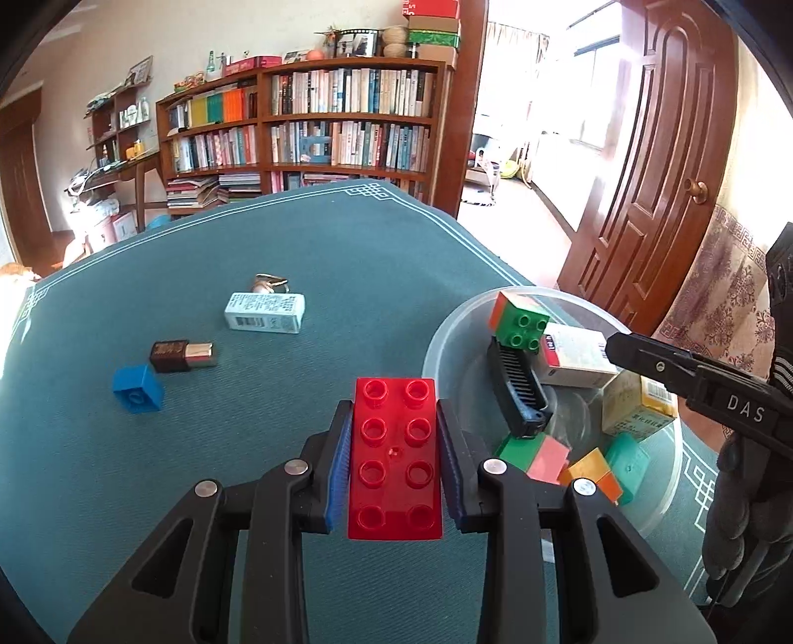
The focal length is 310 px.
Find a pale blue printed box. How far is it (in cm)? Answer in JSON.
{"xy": [264, 312], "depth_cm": 22.3}
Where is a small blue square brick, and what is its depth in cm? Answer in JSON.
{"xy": [138, 389], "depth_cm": 15.3}
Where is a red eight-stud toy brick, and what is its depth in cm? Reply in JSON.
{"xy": [395, 458], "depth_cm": 9.9}
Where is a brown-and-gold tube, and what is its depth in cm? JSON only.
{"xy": [182, 354], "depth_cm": 19.0}
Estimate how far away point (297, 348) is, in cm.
23.0
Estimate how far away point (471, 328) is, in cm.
22.4
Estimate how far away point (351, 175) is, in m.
1.236
